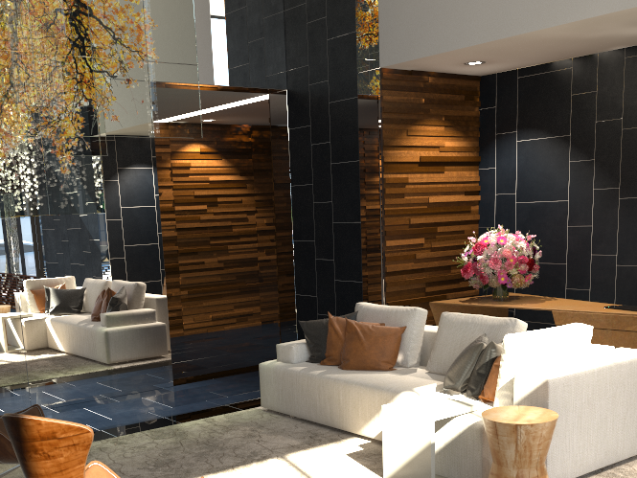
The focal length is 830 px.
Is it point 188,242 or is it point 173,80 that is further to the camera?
point 188,242

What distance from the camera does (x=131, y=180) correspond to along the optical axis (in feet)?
25.0

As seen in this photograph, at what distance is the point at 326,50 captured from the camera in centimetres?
821

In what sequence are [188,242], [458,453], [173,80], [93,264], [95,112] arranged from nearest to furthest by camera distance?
1. [458,453]
2. [95,112]
3. [173,80]
4. [93,264]
5. [188,242]

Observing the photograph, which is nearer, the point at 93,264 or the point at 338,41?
the point at 93,264

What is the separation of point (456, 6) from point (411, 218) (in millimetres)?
1872

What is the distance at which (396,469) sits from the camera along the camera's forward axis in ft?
15.5

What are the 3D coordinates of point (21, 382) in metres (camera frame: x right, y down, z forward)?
(-2.55, 1.22, 6.93)

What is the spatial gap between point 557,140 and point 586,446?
3744 millimetres

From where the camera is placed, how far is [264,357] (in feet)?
30.4

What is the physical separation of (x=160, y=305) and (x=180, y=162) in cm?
385

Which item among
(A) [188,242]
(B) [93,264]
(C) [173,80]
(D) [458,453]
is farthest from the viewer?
(A) [188,242]

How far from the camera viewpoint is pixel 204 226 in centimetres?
1146

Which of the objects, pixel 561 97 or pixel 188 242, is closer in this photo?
pixel 561 97

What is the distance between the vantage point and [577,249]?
761 cm

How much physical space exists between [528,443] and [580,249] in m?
3.81

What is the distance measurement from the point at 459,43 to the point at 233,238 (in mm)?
5561

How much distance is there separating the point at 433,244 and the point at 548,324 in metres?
1.32

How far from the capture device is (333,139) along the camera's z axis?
8181 mm

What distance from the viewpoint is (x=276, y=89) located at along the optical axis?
8665 mm

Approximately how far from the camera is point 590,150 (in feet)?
24.6

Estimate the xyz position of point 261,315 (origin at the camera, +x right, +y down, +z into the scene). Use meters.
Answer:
(-0.83, 1.12, 12.07)

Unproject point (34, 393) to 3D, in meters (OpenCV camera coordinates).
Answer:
(-2.47, 1.32, 6.99)
